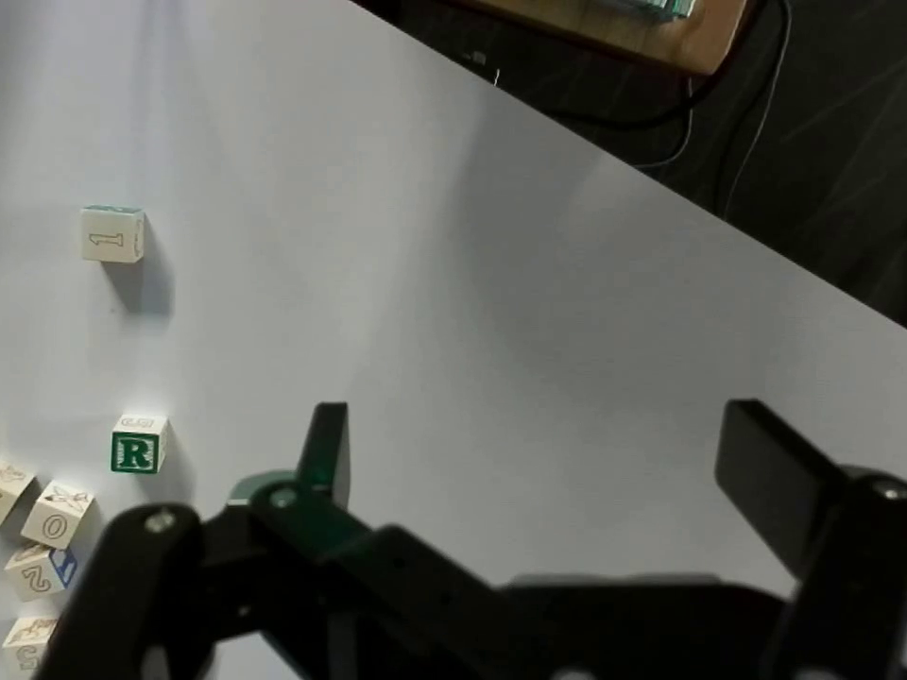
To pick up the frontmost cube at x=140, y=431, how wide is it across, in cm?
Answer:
Looks like 3.5 centimetres.
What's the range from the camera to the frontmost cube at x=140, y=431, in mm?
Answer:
Close to 462 millimetres.
